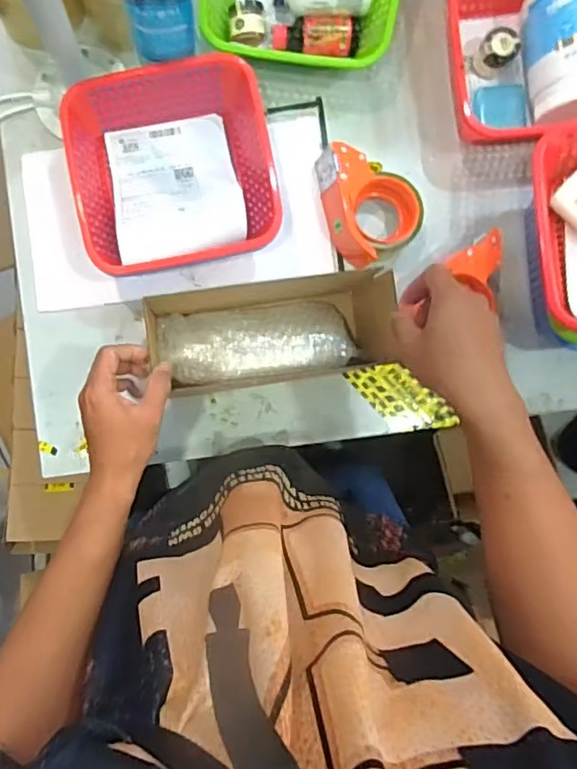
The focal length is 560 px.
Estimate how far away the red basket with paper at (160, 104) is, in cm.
68.1
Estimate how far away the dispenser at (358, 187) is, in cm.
69.6
